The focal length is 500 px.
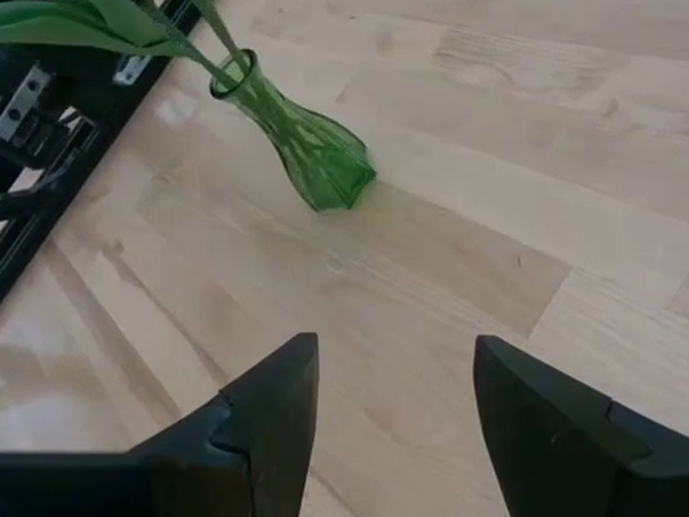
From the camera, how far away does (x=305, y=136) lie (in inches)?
12.96

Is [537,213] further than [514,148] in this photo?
No

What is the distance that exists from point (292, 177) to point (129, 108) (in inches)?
15.08

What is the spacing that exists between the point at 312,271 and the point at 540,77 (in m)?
0.211

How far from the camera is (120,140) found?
62.1 cm

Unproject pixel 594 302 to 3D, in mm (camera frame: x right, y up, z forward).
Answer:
(136, -24, 265)

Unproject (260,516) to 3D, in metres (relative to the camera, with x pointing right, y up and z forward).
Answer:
(-0.011, -0.032, 0.062)

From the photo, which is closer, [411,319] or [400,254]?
[411,319]

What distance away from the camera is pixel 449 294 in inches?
12.26

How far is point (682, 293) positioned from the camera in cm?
24.5

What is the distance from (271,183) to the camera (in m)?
0.441

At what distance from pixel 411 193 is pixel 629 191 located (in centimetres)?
13.9

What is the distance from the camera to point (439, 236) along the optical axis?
0.332 meters

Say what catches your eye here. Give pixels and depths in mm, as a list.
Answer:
- green vase [312,148]: 336 mm

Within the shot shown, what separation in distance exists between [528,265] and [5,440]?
0.530 meters

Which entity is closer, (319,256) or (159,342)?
(319,256)

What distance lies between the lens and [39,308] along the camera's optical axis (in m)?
0.566

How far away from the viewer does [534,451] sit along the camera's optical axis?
0.077 meters
